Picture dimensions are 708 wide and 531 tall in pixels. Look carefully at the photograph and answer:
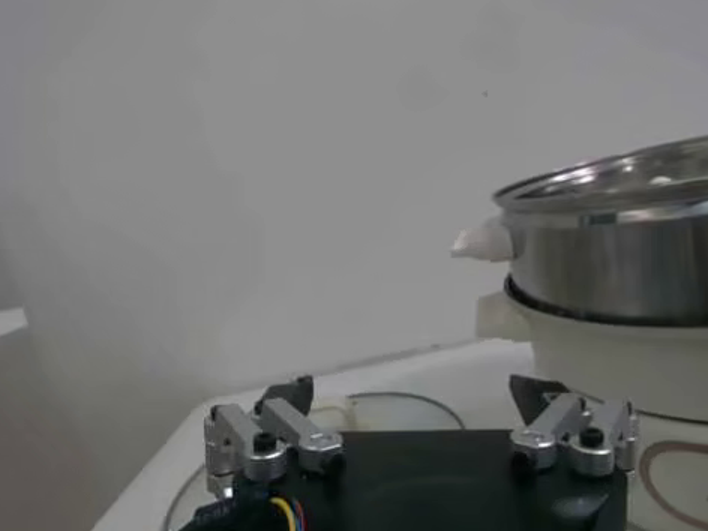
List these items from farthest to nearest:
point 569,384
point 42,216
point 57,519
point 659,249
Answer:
1. point 57,519
2. point 42,216
3. point 569,384
4. point 659,249

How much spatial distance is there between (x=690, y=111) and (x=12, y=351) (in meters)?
0.980

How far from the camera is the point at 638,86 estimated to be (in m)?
0.616

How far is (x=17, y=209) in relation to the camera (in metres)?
0.684

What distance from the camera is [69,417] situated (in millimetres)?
742

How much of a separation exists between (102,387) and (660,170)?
2.472 feet

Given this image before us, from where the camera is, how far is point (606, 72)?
0.615 metres

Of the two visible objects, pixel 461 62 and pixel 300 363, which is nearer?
pixel 461 62

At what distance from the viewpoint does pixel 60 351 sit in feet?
2.368

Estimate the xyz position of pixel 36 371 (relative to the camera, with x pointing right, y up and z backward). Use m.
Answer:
(-0.452, -0.151, -0.728)

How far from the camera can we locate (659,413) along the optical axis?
25.6 cm

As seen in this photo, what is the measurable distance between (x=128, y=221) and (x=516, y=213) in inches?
21.62

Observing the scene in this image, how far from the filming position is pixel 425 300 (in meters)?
0.690

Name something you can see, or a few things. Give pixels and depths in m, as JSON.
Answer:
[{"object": "steamer", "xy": [698, 258], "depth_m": 0.225}]

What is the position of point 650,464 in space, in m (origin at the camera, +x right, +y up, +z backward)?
(0.163, -0.109, -0.259)

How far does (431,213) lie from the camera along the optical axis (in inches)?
26.14

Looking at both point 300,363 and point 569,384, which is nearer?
point 569,384

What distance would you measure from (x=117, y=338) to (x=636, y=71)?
0.785 metres
